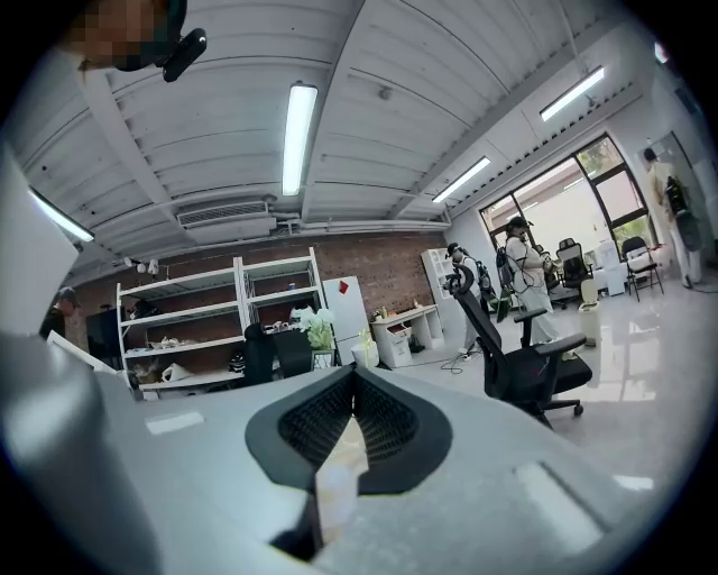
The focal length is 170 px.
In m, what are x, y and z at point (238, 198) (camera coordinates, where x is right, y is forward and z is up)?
(-1.665, 1.960, 1.212)

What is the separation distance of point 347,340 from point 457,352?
5.509 feet

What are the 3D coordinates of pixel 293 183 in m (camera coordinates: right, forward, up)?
(-0.691, 1.643, 1.105)

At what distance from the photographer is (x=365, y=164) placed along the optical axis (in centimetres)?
206.7

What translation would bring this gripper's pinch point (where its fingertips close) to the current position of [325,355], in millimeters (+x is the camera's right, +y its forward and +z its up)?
(-99, 455, -198)

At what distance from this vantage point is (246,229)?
2246mm

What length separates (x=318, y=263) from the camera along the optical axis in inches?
114.74

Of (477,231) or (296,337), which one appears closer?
(296,337)

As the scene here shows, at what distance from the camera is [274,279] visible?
257.4 centimetres

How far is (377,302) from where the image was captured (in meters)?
3.118

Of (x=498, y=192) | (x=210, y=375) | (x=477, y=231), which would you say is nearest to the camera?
(x=210, y=375)

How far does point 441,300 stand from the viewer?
340.2 centimetres

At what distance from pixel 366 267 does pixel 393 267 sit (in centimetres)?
61.6

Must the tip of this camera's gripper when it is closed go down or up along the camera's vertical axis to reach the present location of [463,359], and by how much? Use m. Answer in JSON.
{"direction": "down", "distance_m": 0.970}

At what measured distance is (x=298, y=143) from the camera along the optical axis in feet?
3.902

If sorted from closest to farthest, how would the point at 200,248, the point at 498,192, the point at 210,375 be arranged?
the point at 210,375 → the point at 200,248 → the point at 498,192

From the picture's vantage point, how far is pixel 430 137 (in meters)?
1.711

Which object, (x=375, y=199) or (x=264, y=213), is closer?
(x=264, y=213)

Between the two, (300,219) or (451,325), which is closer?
(300,219)

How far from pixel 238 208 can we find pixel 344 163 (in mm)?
1553

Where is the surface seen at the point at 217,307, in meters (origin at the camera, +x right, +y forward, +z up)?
(-1.717, 1.736, -0.288)

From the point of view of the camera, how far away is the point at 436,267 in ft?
11.612

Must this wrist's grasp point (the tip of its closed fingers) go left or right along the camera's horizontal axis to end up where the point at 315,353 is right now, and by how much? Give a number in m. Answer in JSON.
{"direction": "left", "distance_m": 0.143}

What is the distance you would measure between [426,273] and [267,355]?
3.489 meters

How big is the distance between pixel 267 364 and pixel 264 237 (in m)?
2.058

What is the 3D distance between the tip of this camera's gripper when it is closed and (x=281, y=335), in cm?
175.1

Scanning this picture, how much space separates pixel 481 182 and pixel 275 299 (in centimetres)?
457.6
